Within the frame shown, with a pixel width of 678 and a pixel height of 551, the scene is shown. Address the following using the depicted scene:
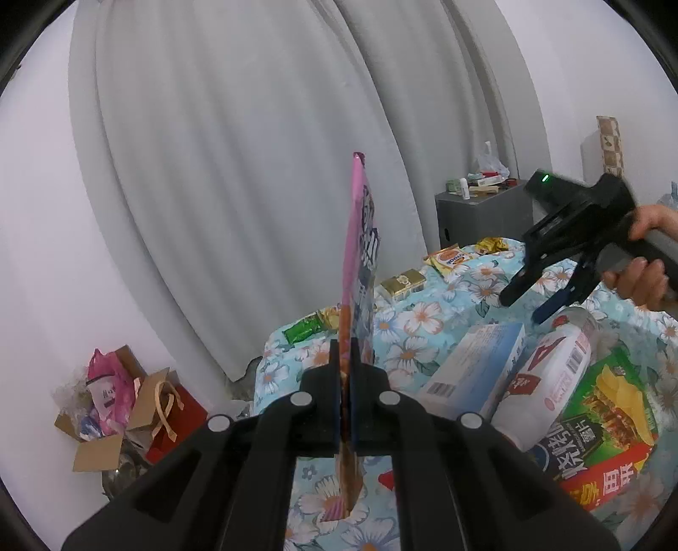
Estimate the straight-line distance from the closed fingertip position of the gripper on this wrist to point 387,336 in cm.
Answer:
23.0

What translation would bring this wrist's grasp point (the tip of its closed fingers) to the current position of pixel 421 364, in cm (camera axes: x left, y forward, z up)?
(-9.7, 15.6, -5.7)

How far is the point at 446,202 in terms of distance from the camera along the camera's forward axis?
3.772 ft

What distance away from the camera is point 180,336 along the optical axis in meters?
0.927

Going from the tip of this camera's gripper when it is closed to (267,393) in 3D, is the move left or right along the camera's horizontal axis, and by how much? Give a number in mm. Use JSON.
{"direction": "left", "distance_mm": 98}

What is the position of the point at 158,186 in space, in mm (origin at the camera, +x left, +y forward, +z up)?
(744, 834, 410)

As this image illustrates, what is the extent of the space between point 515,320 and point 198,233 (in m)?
1.090

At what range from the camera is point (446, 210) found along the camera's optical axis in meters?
1.177

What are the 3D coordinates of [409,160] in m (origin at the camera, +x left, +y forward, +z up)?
(-0.322, 1.068, 0.572)

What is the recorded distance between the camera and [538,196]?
206mm

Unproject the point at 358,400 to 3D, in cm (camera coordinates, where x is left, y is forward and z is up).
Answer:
(-0.6, 7.8, -3.7)

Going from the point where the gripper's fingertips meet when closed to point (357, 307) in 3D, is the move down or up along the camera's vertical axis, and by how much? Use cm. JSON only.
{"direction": "up", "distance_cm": 2.6}

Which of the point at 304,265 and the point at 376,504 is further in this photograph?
the point at 304,265

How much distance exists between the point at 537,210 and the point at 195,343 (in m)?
1.944

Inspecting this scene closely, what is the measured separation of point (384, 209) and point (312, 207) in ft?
1.037

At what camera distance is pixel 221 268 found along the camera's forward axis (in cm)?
103.8

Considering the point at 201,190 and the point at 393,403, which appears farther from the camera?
the point at 201,190

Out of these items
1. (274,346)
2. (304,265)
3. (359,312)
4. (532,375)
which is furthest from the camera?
(304,265)

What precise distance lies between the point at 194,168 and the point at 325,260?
28.17 inches

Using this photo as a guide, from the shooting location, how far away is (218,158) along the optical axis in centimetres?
89.9

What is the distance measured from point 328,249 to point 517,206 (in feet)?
3.293

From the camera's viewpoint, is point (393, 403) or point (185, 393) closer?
point (393, 403)

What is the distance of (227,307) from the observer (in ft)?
3.587

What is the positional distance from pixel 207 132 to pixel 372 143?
2.301ft

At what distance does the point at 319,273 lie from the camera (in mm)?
1195

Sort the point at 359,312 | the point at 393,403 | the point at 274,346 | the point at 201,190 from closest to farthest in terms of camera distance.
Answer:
the point at 393,403, the point at 359,312, the point at 274,346, the point at 201,190

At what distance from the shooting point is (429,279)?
43.5 cm
